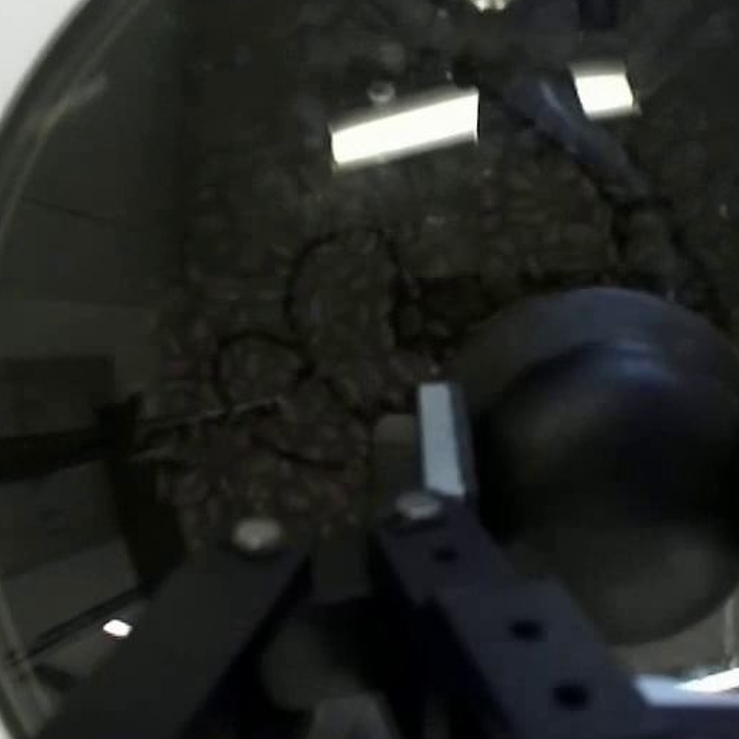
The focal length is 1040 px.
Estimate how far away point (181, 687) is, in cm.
9.4
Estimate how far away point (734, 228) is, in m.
0.219
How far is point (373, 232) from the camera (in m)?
0.219
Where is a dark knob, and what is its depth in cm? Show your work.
Pixel: (611, 491)
Endpoints: (589, 287), (656, 640)
Apparent span = sqrt((656 - 589)^2 + (640 - 287)^2) = 359 px
Real span: about 5.9 cm
Distance from the camera = focal length * real span / apparent span = 1040 * 5.9 / 359 = 17.1 cm
